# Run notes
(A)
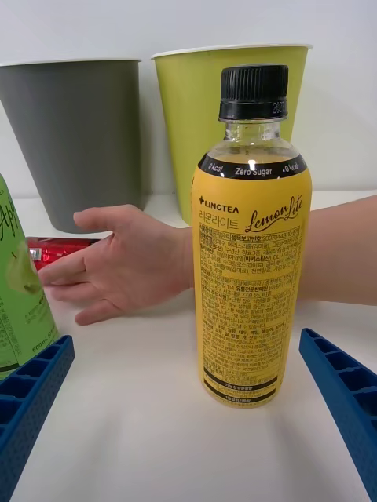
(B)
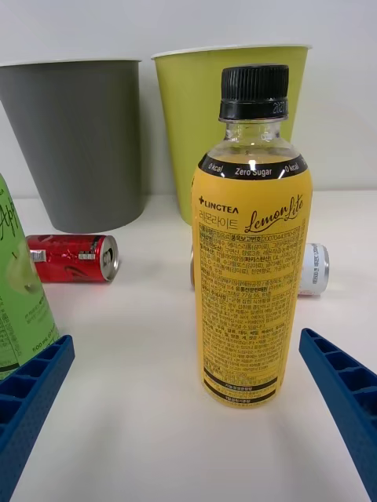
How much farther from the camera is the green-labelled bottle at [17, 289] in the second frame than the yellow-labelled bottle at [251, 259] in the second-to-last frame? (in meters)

0.062m.

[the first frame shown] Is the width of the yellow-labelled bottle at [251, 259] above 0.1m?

No.

